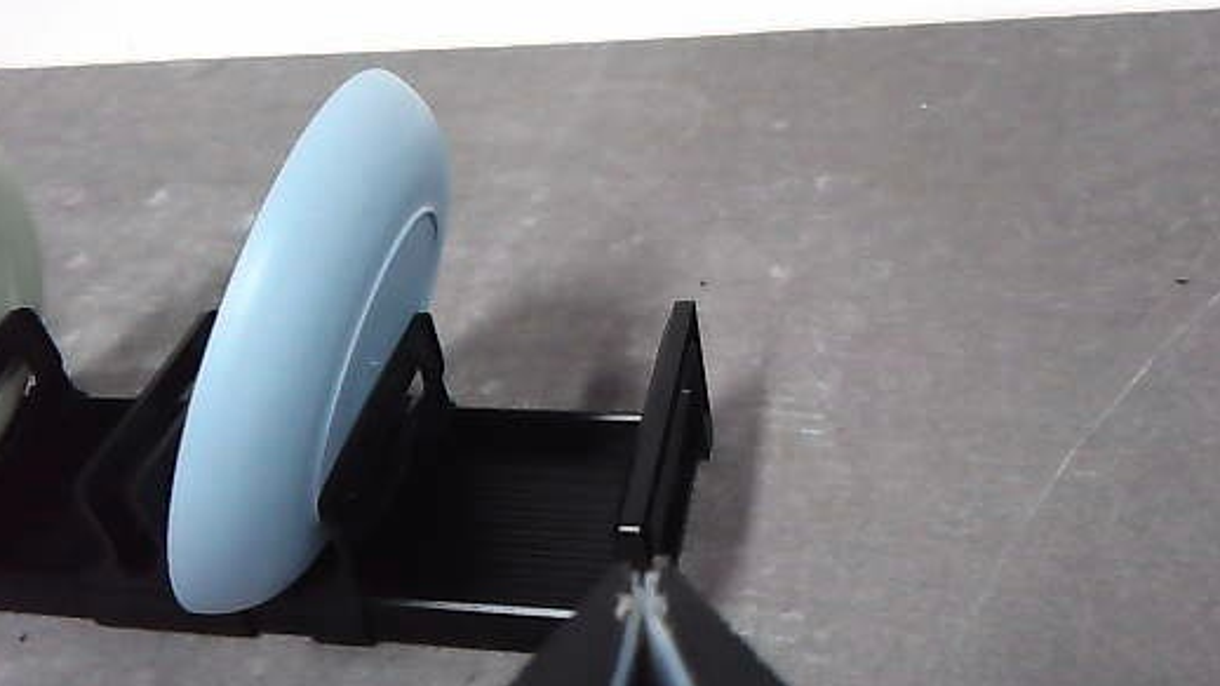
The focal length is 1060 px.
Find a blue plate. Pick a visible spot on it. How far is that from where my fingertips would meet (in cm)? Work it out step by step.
Where the fingertips would meet: pixel (643, 590), depth ~ 13.4 cm
Blue plate: pixel (334, 271), depth ~ 30.1 cm
Ahead = object depth - fingertip depth = 30.1 - 13.4 = 16.7 cm
Right of the fingertips ~ -8.8 cm
Down from the fingertips ~ -5.9 cm
Total distance = sqrt(ahead**2 + right**2 + down**2) = sqrt(16.7**2 + (-8.8)**2 + (-5.9)**2) = 19.8 cm
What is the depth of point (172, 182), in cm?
69.4
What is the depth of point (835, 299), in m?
0.519
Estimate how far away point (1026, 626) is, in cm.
37.2
